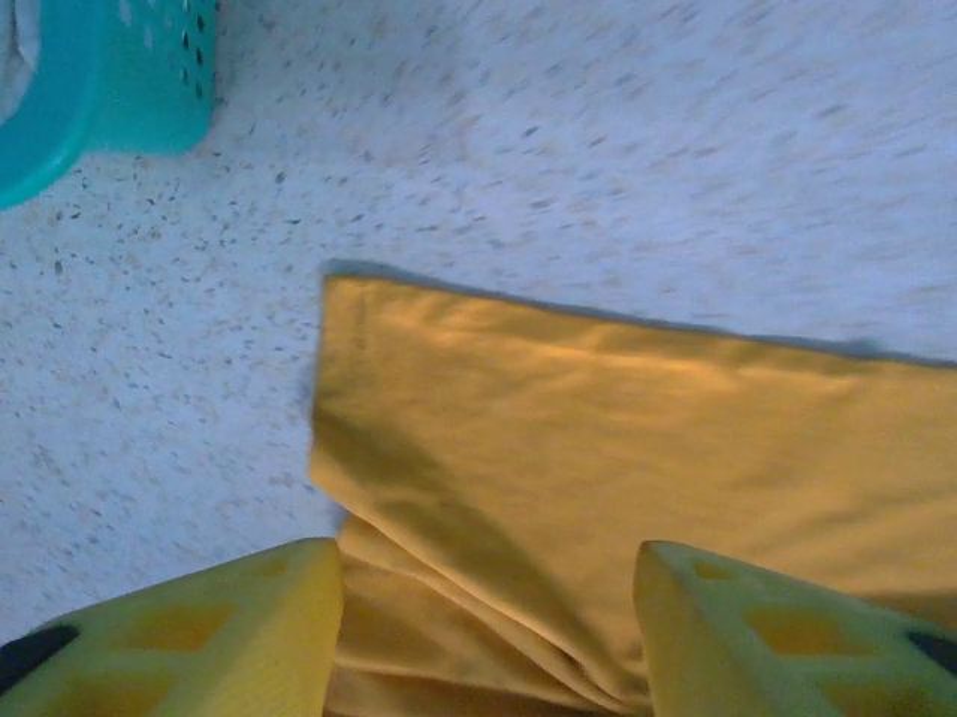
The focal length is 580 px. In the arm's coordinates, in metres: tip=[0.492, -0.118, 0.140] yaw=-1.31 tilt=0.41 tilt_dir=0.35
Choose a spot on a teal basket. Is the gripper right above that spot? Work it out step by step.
Teal basket: at (121, 82)
Where the gripper would land: (501, 430)
Error right in the picture ≈ -0.092 m
Error up in the picture ≈ 0.098 m
Picture right, in the arm's axes = (cos(yaw), sin(yaw)) = (cos(-1.31), sin(-1.31)) = (0.258, -0.966)
Picture up, in the arm's axes = (-sin(yaw), cos(yaw)) = (0.966, 0.258)
Move = error right · picture right + error up · picture up = -0.092 · (0.258, -0.966) + 0.098 · (0.966, 0.258) = (0.071, 0.114) m
Goal = tip + move = (0.492, -0.118) + (0.071, 0.114) = (0.563, -0.004) m
Distance to move = √(0.071² + 0.114²) = 0.134 m
Lined up (within 0.02 m)? 0.134 ≥ 0.02, so no
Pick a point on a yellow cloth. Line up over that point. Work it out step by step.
Yellow cloth: at (503, 448)
Where the gripper would land: (501, 430)
Error right in the picture ≈ 0.000 m
Error up in the picture ≈ -0.007 m
Picture right, in the arm's axes = (cos(yaw), sin(yaw)) = (cos(-1.31), sin(-1.31)) = (0.258, -0.966)
Picture up, in the arm's axes = (-sin(yaw), cos(yaw)) = (0.966, 0.258)
Move = error right · picture right + error up · picture up = 0.000 · (0.258, -0.966) + (-0.007) · (0.966, 0.258) = (-0.007, -0.002) m
Goal = tip + move = (0.492, -0.118) + (-0.007, -0.002) = (0.485, -0.120) m
Distance to move = √((-0.007)² + (-0.002)²) = 0.007 m
Already lined up (within 0.02 m)? 0.007 < 0.02, so yes
